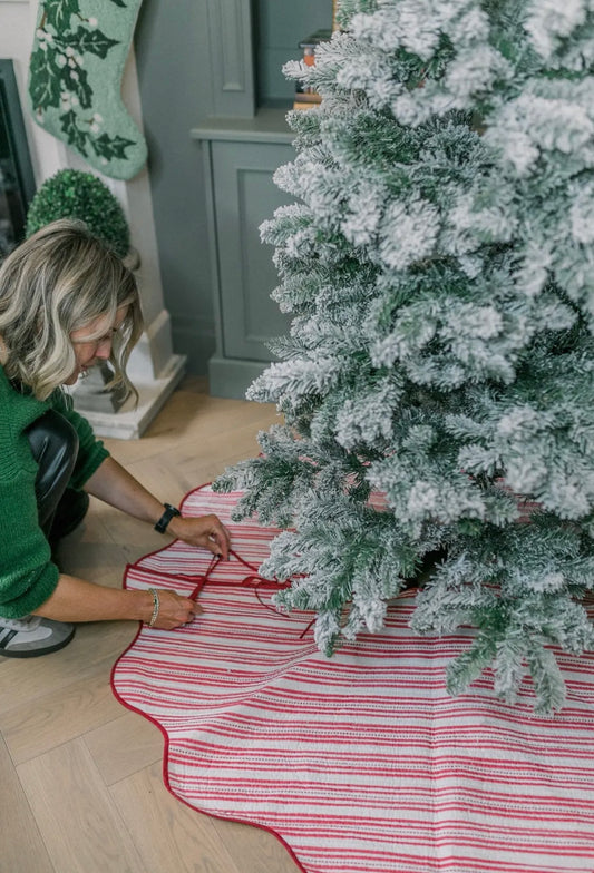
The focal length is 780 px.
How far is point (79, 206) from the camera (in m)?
1.950
